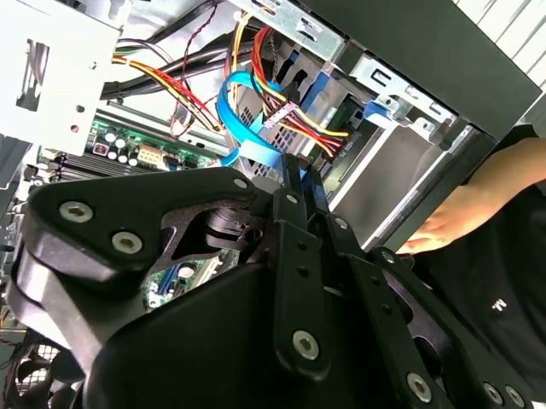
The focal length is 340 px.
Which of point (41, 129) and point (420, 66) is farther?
point (420, 66)

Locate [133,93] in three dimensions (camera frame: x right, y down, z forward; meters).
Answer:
(-0.102, -0.081, 0.248)

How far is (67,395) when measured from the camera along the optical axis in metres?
0.32

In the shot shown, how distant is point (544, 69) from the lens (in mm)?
409

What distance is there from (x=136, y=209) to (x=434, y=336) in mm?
89

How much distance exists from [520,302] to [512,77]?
51.0cm

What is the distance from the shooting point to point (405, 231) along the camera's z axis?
0.793 feet

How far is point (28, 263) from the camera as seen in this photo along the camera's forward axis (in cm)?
6.9

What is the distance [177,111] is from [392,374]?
28.9 cm

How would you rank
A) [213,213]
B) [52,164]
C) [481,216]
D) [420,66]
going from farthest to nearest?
1. [481,216]
2. [52,164]
3. [420,66]
4. [213,213]

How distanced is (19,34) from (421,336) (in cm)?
17.2

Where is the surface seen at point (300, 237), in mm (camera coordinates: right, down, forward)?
(8, 10, 98)

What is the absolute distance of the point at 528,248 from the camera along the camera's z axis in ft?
1.79

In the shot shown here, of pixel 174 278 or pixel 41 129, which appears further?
pixel 174 278

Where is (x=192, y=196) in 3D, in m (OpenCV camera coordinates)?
(-0.022, -0.002, 0.094)

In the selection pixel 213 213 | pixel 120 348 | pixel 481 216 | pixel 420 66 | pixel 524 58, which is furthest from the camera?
pixel 481 216

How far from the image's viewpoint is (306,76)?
0.23 meters

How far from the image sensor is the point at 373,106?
0.19 metres

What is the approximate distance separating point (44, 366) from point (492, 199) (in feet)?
1.99

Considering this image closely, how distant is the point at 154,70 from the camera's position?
22.6 cm

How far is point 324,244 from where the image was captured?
0.388ft

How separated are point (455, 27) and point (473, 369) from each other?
149 millimetres

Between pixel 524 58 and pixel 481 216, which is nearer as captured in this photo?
pixel 524 58
